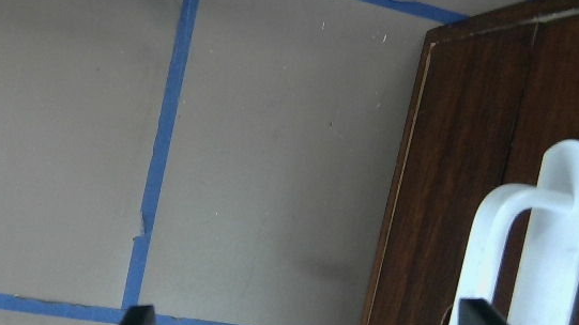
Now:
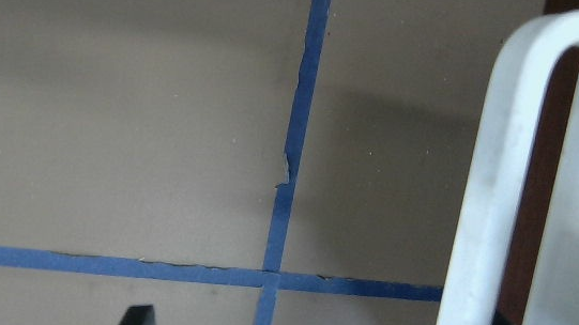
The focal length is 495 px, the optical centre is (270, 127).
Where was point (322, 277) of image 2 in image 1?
[174, 318]
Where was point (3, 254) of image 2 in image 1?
out of view
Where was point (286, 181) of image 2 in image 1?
[142, 234]
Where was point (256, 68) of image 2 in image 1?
[117, 143]
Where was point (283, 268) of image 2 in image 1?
hidden
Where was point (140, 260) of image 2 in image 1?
[16, 296]
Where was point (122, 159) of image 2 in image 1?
[4, 213]
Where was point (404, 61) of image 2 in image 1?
[244, 139]
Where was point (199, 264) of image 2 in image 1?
[66, 302]
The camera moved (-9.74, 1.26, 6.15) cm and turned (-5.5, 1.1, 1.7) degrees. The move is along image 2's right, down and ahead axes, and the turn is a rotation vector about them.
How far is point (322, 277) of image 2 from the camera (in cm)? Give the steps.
Match in image 1: (174, 318)
Lens distortion: small
Corrected for the turn = (174, 318) rotated by (5.5, -1.1, -1.7) degrees = (172, 269)
Shift in x = 172 - 322 = -150 px
Pixels from centre = 172 - 270 = -98 px
Depth = (focal length * move right - pixels from centre * move ahead) / shift = (495 * (-9.74) - (-98) * 6.15) / (-150) = (-4821.3 - (-602.7)) / (-150) = -4218.6 / (-150) = 28.1 cm
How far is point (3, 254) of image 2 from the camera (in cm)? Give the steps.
Match in image 1: out of view, so can't triangulate
Depth by eye ≈ 24.3 cm
